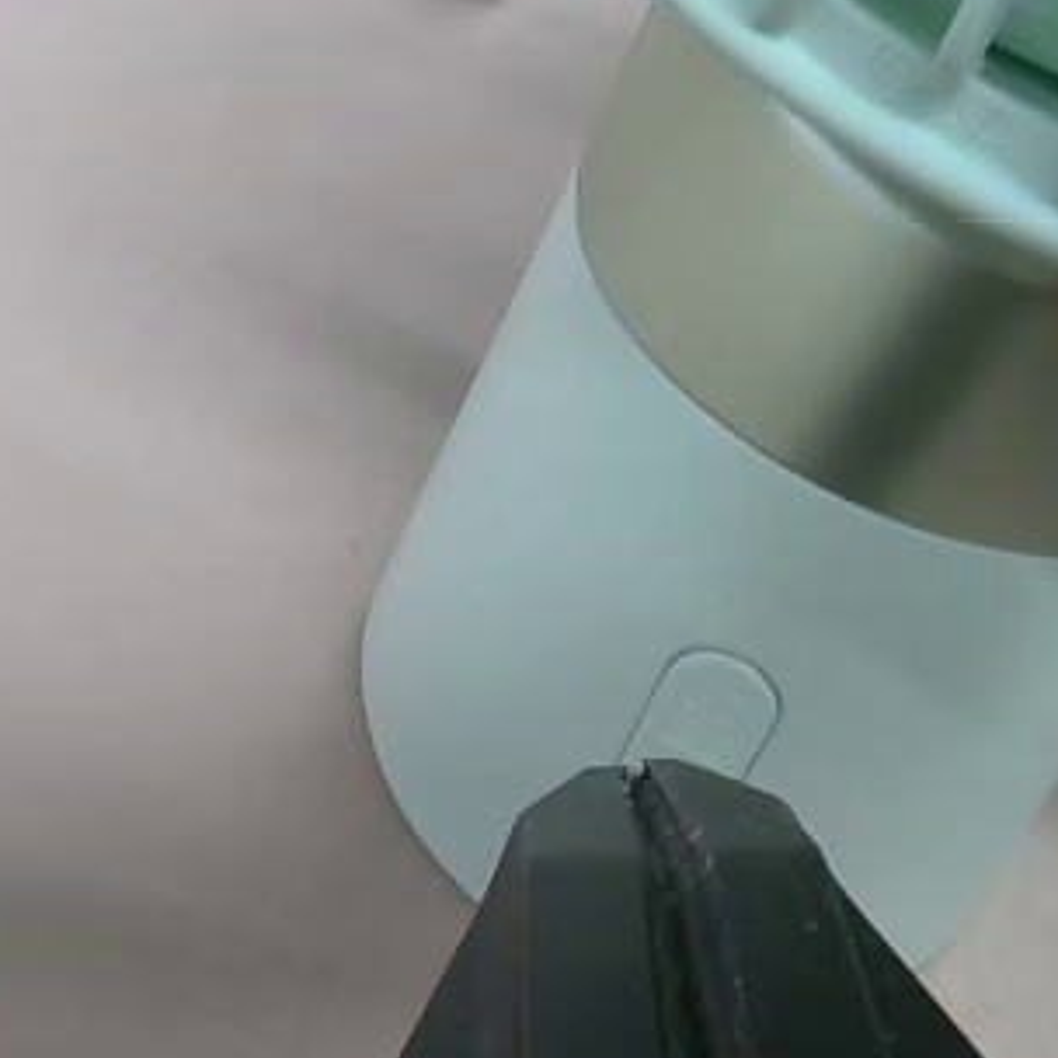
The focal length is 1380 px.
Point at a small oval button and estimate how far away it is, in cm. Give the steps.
Position in the image: (704, 715)
Edges: (653, 695), (757, 751)
Apparent span = √((757 − 653)² + (751 − 695)²) = 118 px
Physical span ≈ 1.0 cm
Depth = focal length × physical span ÷ apparent span = 1380 × 1.0 ÷ 118 = 11.7 cm
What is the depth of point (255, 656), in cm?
16.1
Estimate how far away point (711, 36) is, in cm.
7.2
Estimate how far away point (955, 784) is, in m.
0.129
